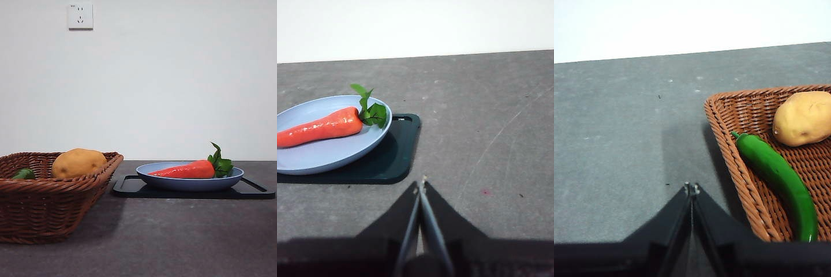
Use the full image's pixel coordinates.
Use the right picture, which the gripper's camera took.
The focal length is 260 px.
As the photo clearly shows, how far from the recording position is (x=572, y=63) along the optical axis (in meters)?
0.709

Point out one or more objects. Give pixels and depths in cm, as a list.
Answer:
- wicker basket (745, 174): 22.0 cm

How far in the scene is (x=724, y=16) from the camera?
72.1 cm

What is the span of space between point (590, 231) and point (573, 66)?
0.554 m

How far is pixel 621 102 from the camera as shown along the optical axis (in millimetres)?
491

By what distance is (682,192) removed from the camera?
0.117m

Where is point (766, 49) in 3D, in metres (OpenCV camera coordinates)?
(0.214, -0.257, 0.760)

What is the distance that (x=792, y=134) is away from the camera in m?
0.306

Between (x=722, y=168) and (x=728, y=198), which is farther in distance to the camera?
(x=722, y=168)

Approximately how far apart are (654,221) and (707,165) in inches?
9.55

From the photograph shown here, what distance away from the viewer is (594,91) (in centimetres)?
54.0

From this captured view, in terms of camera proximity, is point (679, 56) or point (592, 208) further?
point (679, 56)

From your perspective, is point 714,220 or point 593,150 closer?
point 714,220

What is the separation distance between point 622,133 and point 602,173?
9.3 centimetres

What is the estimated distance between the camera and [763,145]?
287 millimetres

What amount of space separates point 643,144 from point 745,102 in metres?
0.156

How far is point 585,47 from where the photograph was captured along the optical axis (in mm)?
706

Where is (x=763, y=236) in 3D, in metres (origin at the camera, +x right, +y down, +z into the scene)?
(0.047, 0.066, 0.176)
